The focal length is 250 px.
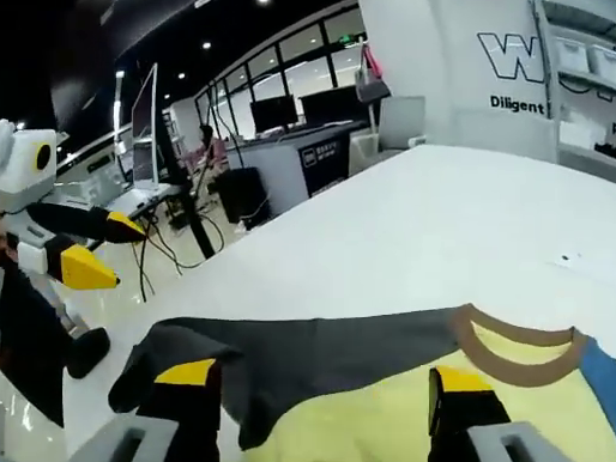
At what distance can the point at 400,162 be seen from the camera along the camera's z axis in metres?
0.67

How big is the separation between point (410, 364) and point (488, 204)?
0.35 m

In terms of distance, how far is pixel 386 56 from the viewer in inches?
74.34

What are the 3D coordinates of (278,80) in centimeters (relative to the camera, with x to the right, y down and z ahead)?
(-51.8, -257.5, 375.5)

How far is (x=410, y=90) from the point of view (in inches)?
75.44

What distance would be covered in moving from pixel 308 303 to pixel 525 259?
273 mm

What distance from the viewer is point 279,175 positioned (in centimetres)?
212.6

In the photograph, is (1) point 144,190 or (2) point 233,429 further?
(1) point 144,190

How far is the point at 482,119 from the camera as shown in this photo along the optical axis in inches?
28.31

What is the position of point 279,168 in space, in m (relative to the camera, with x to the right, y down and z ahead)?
(-0.238, -0.533, 2.086)

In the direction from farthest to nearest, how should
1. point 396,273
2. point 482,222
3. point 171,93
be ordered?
1. point 171,93
2. point 482,222
3. point 396,273

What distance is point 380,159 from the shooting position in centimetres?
193.1

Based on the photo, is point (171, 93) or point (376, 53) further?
point (171, 93)

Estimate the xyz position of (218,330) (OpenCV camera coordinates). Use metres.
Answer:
(-0.098, 0.107, 0.248)

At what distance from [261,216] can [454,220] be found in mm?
2157

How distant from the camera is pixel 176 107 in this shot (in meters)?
4.82

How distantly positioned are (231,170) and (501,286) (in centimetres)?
258.2

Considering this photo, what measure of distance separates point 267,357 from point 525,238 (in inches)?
14.12

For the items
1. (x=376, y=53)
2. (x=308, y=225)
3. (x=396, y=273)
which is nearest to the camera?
(x=396, y=273)

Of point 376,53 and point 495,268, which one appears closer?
point 495,268

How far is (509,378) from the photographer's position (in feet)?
0.39

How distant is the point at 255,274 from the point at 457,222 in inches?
11.97

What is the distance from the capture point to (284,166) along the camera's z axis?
2048 millimetres
